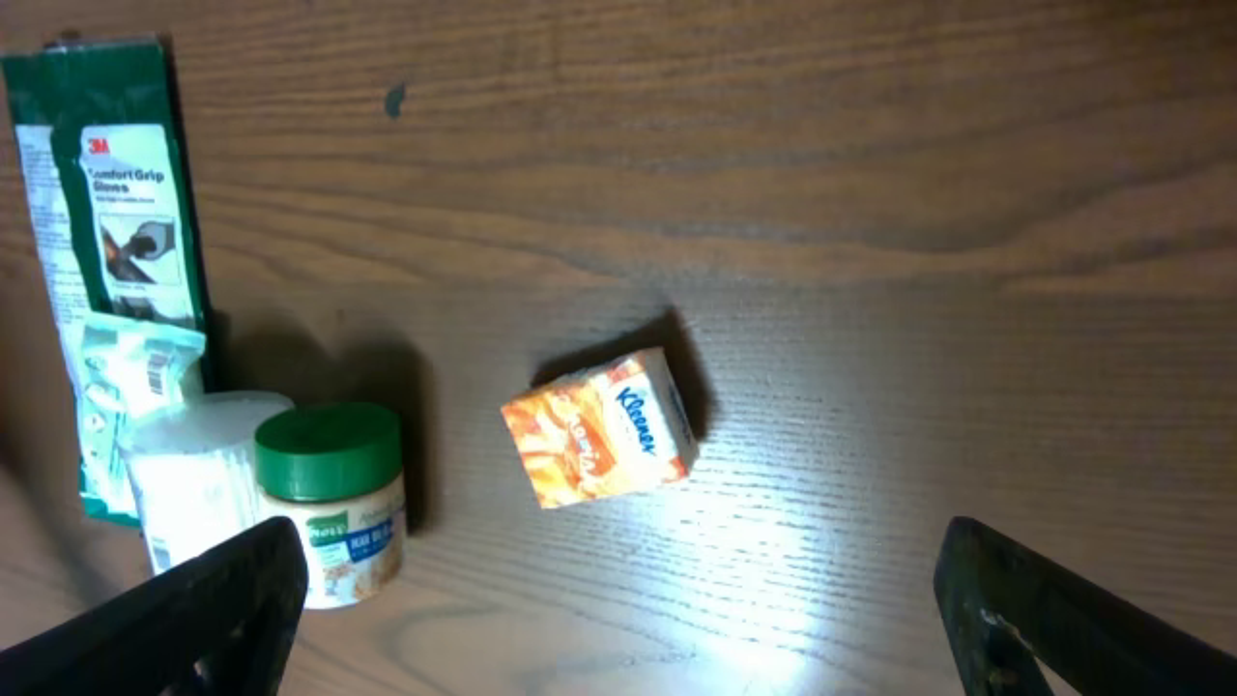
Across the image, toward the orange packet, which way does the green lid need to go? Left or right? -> right
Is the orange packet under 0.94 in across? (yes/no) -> no
